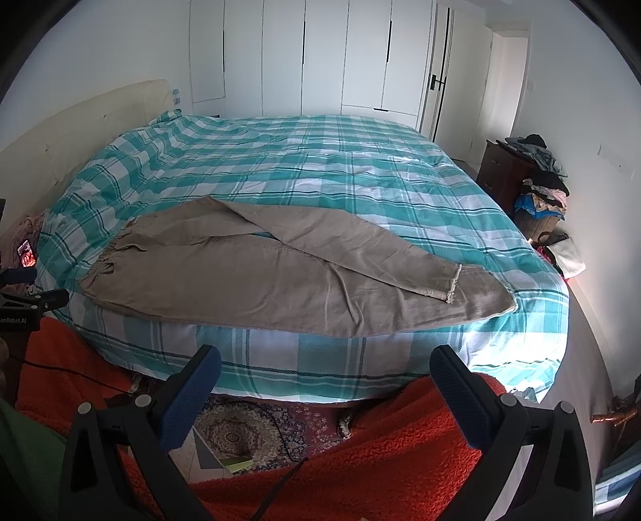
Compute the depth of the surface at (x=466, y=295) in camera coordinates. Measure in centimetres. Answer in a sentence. The image puts the surface at (x=466, y=295) at a depth of 39 centimeters.
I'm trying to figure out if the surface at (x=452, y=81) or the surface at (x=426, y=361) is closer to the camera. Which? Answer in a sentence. Depth-wise, of the surface at (x=452, y=81) and the surface at (x=426, y=361), the nearer is the surface at (x=426, y=361).
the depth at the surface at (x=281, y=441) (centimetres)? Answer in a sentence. The surface at (x=281, y=441) lies at roughly 62 centimeters from the camera.
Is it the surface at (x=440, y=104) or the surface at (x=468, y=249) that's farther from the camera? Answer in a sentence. Seen from the camera, of the surface at (x=440, y=104) and the surface at (x=468, y=249) the further one is the surface at (x=440, y=104).
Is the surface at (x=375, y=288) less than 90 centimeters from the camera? Yep.
